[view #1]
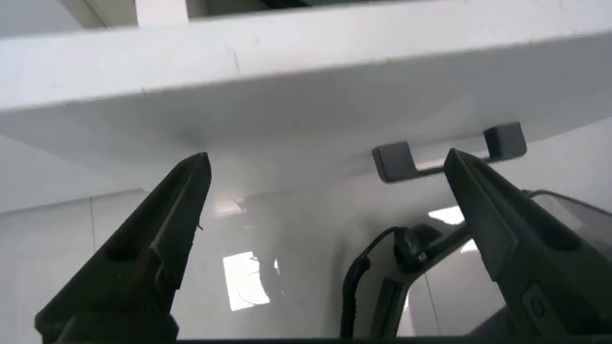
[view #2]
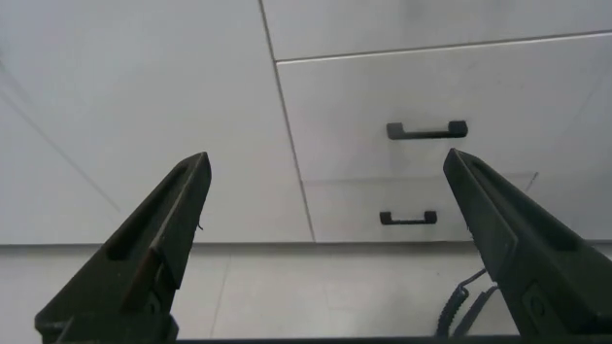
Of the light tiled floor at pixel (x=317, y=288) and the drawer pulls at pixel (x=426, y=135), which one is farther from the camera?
I think the light tiled floor.
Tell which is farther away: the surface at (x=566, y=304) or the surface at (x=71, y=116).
The surface at (x=71, y=116).
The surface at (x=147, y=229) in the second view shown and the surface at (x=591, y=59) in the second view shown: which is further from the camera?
The surface at (x=591, y=59) in the second view shown, I'd say.
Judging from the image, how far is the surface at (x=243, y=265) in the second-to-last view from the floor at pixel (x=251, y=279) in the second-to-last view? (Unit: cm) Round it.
Around 3 cm.
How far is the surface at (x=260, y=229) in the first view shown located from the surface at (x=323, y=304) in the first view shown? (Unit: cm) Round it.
approx 19 cm
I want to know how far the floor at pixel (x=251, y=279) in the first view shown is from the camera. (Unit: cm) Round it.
Estimated at 60 cm.
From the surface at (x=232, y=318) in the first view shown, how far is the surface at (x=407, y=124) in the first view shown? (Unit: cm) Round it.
My estimate is 56 cm.
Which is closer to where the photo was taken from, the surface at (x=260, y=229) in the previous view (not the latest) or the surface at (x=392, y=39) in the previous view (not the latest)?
The surface at (x=392, y=39) in the previous view (not the latest), I think.
